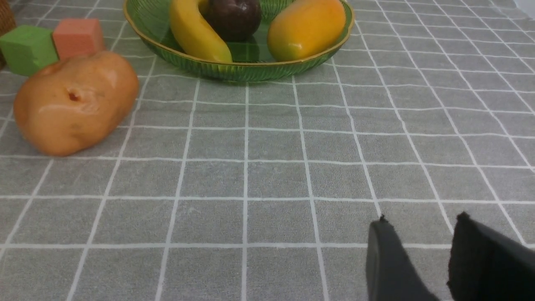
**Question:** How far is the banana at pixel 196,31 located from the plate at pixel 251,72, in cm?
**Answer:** Estimated: 7.5 centimetres.

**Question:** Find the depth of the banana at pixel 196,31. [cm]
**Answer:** Looks like 38.2 centimetres.

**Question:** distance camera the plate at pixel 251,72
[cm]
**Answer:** Close to 36.1 centimetres.

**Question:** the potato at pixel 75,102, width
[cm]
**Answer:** That'd be about 9.3 centimetres.

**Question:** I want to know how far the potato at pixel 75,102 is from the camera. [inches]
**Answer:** Maybe 10.6 inches.

